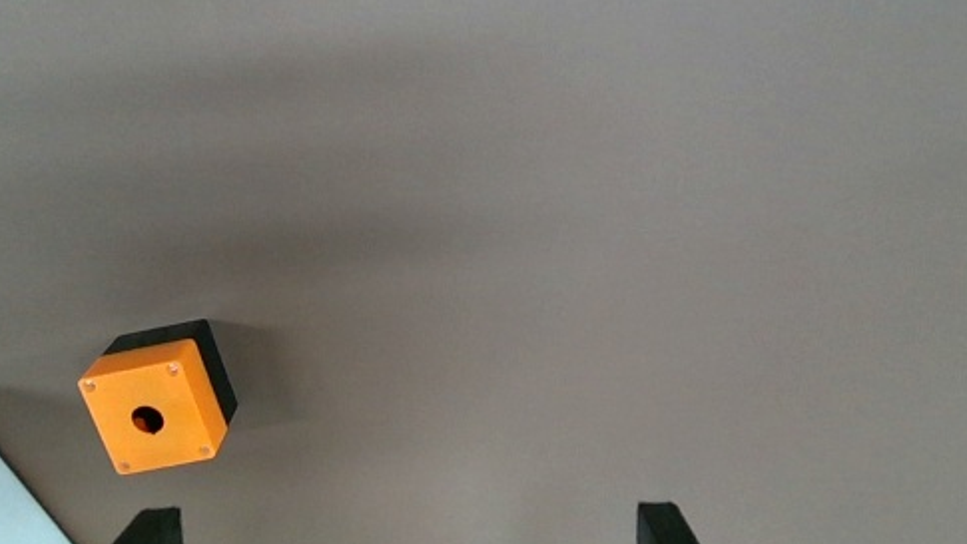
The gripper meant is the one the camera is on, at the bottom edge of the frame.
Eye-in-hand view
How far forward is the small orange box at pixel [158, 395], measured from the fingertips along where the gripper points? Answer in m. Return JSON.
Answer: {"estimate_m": 0.339}
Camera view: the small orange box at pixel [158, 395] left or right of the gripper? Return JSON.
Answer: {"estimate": "left"}
